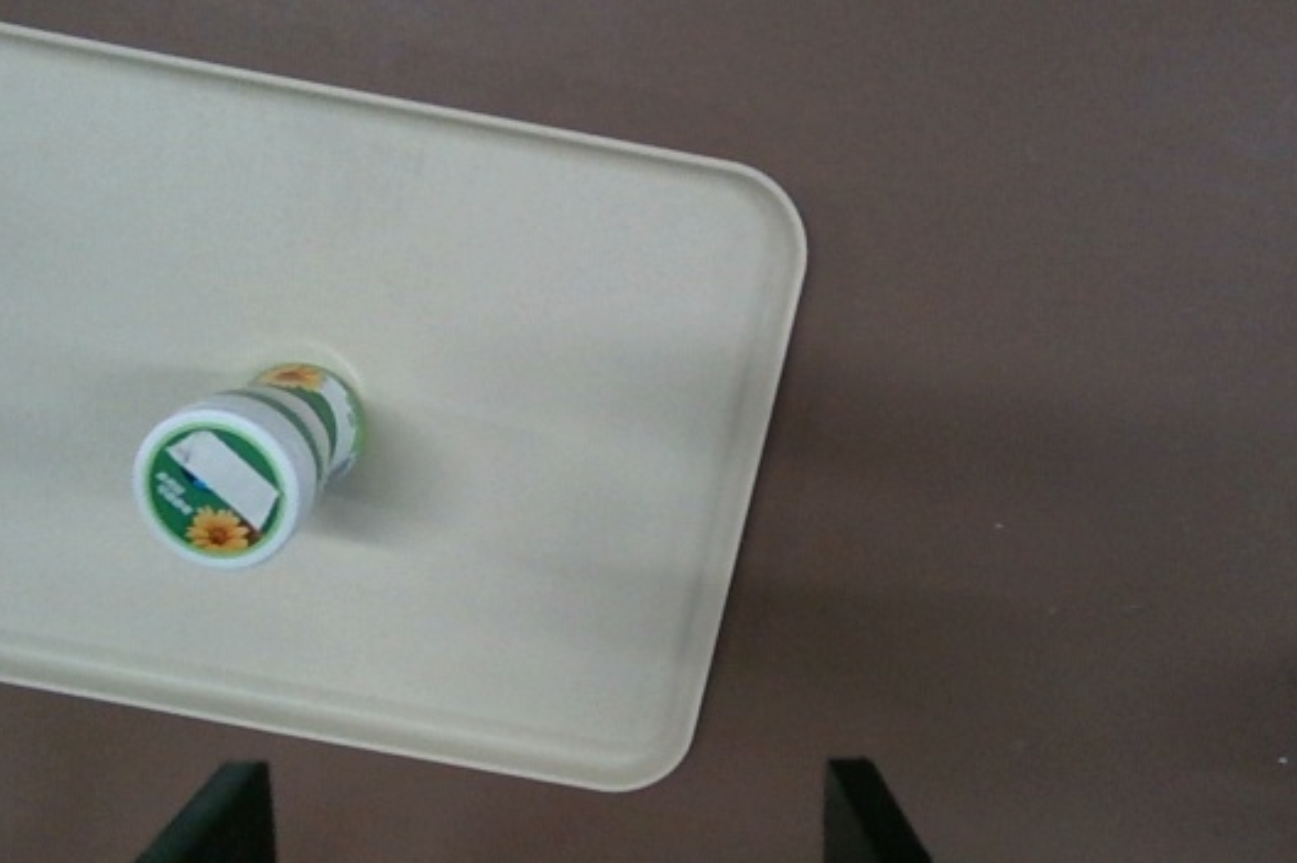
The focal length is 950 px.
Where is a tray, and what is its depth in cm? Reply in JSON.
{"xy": [74, 234], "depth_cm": 36.3}
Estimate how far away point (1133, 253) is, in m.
0.355
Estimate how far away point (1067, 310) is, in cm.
36.2
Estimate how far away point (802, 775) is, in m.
0.423
